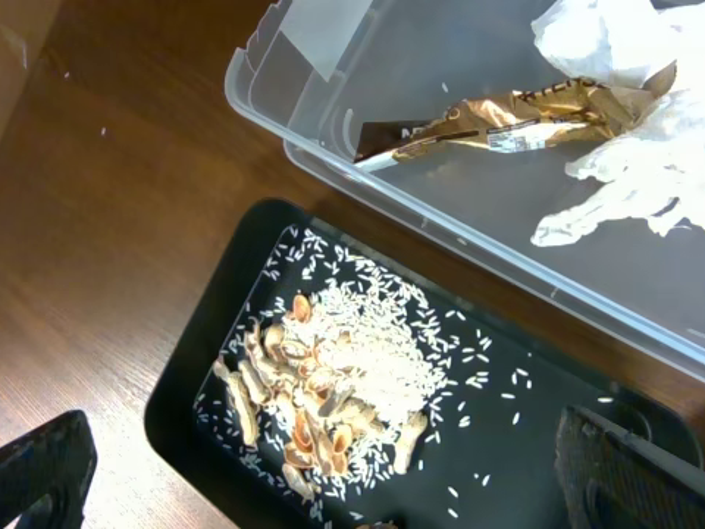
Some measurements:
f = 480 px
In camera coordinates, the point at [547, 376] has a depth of 275 mm.
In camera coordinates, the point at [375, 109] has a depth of 320 mm.
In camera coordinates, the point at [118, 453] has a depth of 369 mm.
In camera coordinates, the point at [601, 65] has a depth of 251 mm.
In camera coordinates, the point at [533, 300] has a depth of 284 mm.
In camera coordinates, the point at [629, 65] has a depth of 241 mm.
